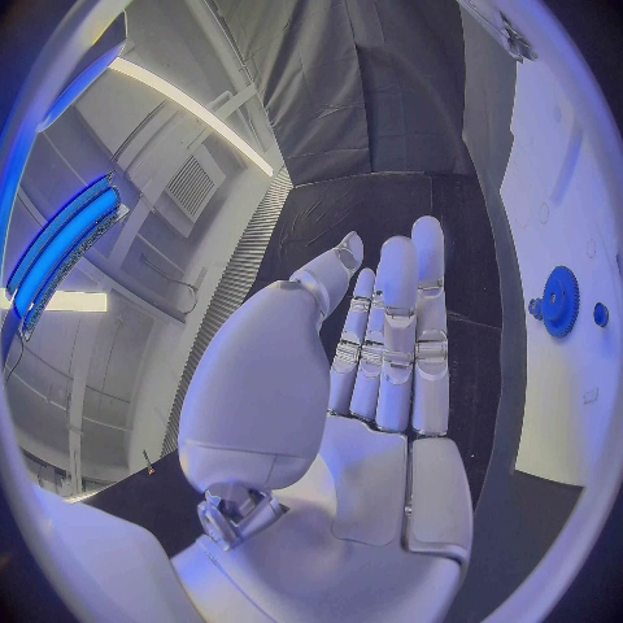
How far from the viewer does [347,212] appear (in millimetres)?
1001

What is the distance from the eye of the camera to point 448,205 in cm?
75.2

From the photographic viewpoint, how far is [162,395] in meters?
1.335

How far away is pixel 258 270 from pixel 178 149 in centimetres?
135.2

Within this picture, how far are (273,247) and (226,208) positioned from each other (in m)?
1.118

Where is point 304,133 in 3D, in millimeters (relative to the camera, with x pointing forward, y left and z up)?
(970, 70, 986)

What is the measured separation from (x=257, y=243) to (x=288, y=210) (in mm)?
323

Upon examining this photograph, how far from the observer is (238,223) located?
1605 millimetres

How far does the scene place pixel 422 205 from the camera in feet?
2.672

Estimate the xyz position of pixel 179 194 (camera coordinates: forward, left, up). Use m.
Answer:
(1.360, 1.405, 0.990)

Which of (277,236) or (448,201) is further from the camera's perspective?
(277,236)

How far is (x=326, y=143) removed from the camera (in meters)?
0.983

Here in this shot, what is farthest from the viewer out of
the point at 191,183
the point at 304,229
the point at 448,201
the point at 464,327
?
the point at 191,183

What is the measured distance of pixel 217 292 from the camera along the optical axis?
1.411 metres

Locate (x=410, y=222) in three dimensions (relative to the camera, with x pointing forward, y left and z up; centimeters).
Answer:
(81.2, -51.3, 38.4)

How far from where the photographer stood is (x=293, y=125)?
945mm

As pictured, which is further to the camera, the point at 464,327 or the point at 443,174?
the point at 443,174

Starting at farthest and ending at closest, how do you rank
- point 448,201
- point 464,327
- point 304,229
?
point 304,229
point 448,201
point 464,327

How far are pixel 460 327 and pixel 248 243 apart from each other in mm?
1521

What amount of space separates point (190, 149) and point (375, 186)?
1727 millimetres

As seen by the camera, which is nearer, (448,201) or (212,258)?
(448,201)

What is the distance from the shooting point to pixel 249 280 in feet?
4.043

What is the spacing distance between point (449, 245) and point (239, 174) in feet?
7.837
